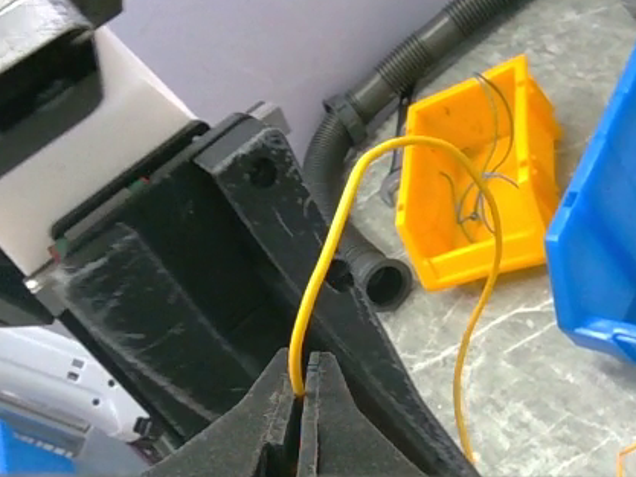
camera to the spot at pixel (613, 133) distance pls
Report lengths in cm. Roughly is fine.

43 cm.

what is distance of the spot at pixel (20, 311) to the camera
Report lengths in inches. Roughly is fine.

11 in.

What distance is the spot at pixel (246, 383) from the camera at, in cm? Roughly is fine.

17 cm.

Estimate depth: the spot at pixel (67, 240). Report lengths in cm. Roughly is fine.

15 cm.

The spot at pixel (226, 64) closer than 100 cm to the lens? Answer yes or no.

Yes.

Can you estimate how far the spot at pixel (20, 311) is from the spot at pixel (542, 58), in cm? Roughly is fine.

57 cm.

